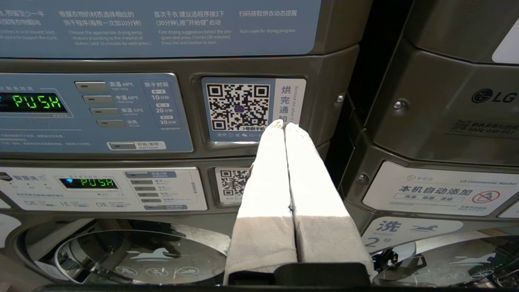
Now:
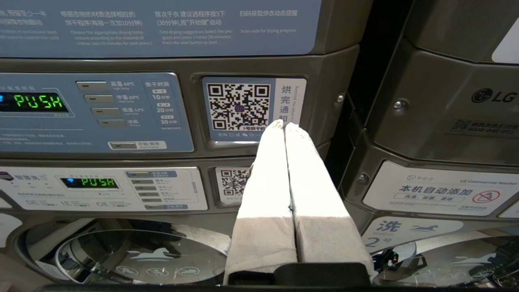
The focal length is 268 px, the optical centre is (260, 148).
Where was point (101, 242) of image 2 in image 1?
[100, 242]
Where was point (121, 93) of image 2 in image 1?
[120, 93]
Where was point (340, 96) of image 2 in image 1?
[340, 96]
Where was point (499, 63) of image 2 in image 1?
[499, 63]
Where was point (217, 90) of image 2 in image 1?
[216, 90]
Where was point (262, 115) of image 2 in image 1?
[261, 115]
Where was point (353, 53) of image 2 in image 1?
[353, 53]
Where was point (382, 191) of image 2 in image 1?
[382, 191]
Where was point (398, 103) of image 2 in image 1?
[398, 103]
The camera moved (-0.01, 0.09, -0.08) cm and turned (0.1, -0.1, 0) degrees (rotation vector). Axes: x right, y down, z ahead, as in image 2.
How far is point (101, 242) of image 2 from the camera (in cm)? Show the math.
Same point in image 1: (100, 242)
Lens distortion: small
Without the rotation = (100, 242) rotated by (-0.1, 0.1, 0) degrees = (101, 242)
Parallax in x = 101 - 101 = 0 px, too small to triangulate
Depth: about 56.4 cm
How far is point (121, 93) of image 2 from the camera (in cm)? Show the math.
Same point in image 1: (120, 93)
Lens distortion: small
Without the rotation = (120, 93) rotated by (-0.1, 0.1, 0) degrees = (121, 94)
Parallax in y = 94 - 93 = 1 px, too small to triangulate
Depth: about 24.7 cm
